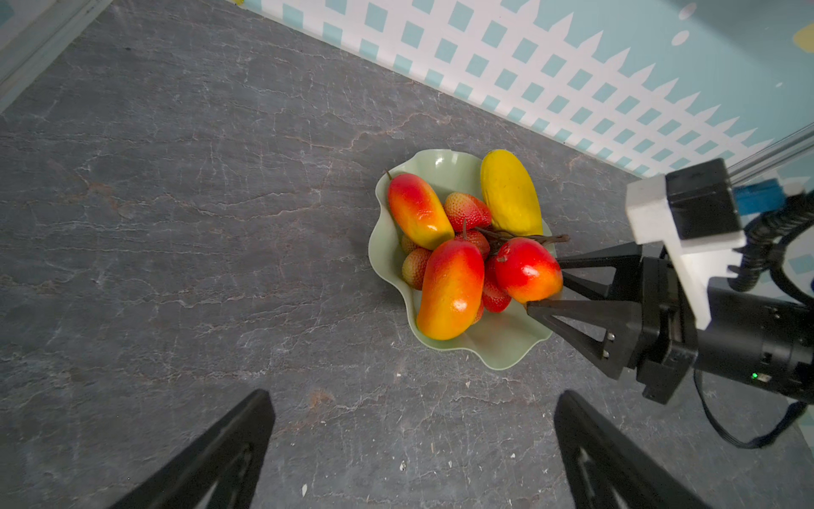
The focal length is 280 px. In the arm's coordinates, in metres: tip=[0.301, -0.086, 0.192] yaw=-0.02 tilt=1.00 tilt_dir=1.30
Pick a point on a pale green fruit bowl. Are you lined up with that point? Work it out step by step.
Pale green fruit bowl: at (507, 353)
Going straight down, the gripper lands at: (331, 410)
Error right in the image ~ 0.150 m
Error up in the image ~ 0.044 m
Image right, in the arm's axes = (cos(yaw), sin(yaw)) = (cos(-0.02), sin(-0.02)) = (1.000, -0.020)
Image up, in the arm's axes = (-sin(yaw), cos(yaw)) = (0.020, 1.000)
Move = error right * image right + error up * image up = 0.150 * (1.000, -0.020) + 0.044 * (0.020, 1.000) = (0.151, 0.041) m
Goal = tip + move = (0.301, -0.086) + (0.151, 0.041) = (0.452, -0.045) m
Distance to move = sqrt(0.151**2 + 0.041**2) = 0.156 m
Lined up (within 0.02 m)? 0.156 >= 0.02, so no
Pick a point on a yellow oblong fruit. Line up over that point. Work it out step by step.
Yellow oblong fruit: at (509, 194)
Going straight down, the gripper lands at: (331, 410)
Error right in the image ~ 0.151 m
Error up in the image ~ 0.190 m
Image right, in the arm's axes = (cos(yaw), sin(yaw)) = (cos(-0.02), sin(-0.02)) = (1.000, -0.020)
Image up, in the arm's axes = (-sin(yaw), cos(yaw)) = (0.020, 1.000)
Move = error right * image right + error up * image up = 0.151 * (1.000, -0.020) + 0.190 * (0.020, 1.000) = (0.155, 0.187) m
Goal = tip + move = (0.301, -0.086) + (0.155, 0.187) = (0.456, 0.101) m
Distance to move = sqrt(0.155**2 + 0.187**2) = 0.243 m
Lined up before moving (within 0.02 m)? 0.243 >= 0.02, so no
